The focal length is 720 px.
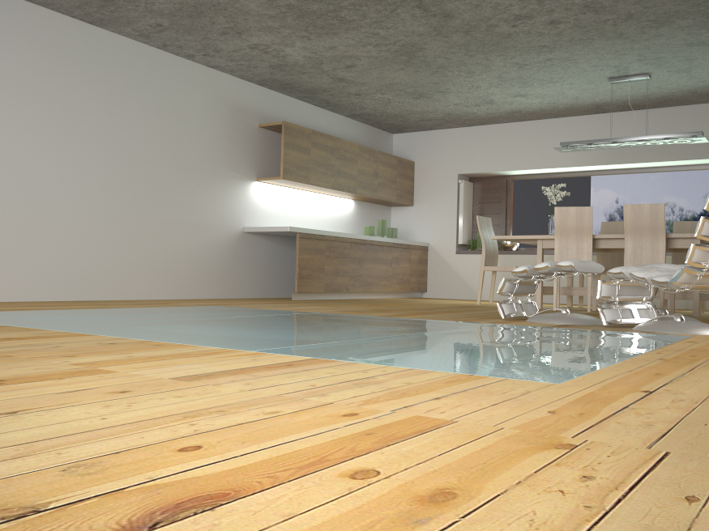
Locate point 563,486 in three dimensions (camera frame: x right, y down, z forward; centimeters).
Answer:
(29, 30, 98)

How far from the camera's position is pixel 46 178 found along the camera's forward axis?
599 centimetres

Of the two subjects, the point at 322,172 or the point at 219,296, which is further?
the point at 322,172

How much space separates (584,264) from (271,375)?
3.44 metres

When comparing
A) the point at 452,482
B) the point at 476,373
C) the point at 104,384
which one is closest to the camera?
the point at 452,482

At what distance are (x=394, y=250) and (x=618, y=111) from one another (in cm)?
334

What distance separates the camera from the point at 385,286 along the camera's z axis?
9448 millimetres

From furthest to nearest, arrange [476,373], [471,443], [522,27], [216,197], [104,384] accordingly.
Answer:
[216,197], [522,27], [476,373], [104,384], [471,443]

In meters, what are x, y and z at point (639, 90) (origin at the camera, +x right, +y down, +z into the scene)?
(3.18, -1.96, 8.02)

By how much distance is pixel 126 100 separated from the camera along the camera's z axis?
263 inches

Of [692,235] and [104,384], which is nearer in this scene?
[104,384]

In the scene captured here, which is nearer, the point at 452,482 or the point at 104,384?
the point at 452,482

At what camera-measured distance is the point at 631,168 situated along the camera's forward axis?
9330 mm

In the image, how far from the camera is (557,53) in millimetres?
6808

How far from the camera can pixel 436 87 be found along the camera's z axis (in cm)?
814

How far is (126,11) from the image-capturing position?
600 centimetres

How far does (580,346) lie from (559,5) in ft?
11.5

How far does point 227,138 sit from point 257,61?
95 centimetres

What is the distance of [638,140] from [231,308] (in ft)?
15.1

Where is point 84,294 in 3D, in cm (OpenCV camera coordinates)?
(-238, 25, 633)

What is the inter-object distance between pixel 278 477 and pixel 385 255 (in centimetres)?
848

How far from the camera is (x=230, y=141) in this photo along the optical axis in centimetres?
785

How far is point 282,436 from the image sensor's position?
1233 mm
